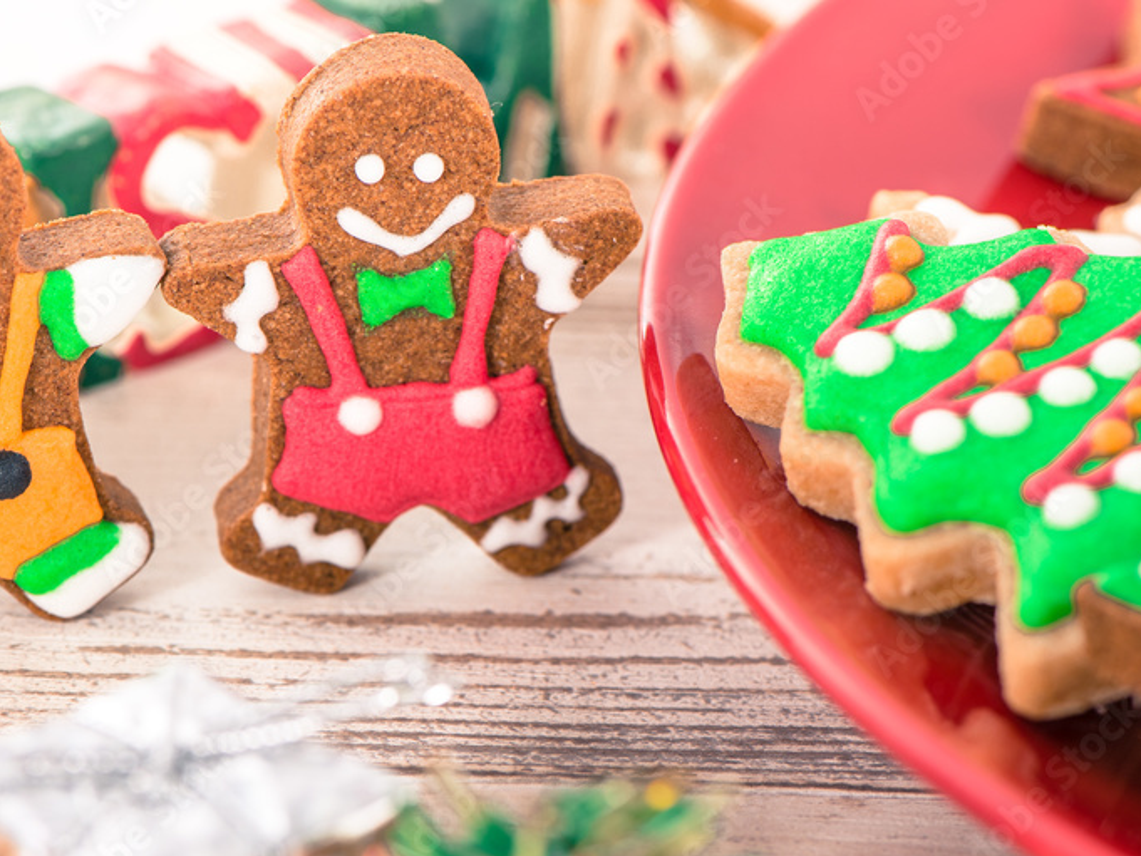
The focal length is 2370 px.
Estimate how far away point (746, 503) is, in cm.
31.7
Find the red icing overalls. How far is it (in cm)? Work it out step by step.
Position in the image: (416, 421)
Endpoints: (289, 397), (560, 441)
Span in the image = sqrt((560 - 289)^2 + (441 - 397)^2) = 275 px
True span ≈ 3.9 cm
Depth = focal length * true span / span in the image = 2370 * 3.9 / 275 = 33.6 cm
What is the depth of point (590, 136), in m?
0.437
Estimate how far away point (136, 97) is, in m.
0.377
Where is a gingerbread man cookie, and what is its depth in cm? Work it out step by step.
Position in the image: (404, 327)
Endpoints: (354, 568), (399, 36)
Span in the image = sqrt((399 - 354)^2 + (568 - 36)^2) = 534 px
True span ≈ 7.4 cm
Depth = focal length * true span / span in the image = 2370 * 7.4 / 534 = 32.8 cm
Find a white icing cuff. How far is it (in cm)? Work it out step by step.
Position in the image: (98, 577)
Endpoints: (47, 613), (148, 538)
Span in the image = sqrt((148 - 47)^2 + (613 - 538)^2) = 126 px
True span ≈ 1.8 cm
Depth = focal length * true span / span in the image = 2370 * 1.8 / 126 = 33.9 cm
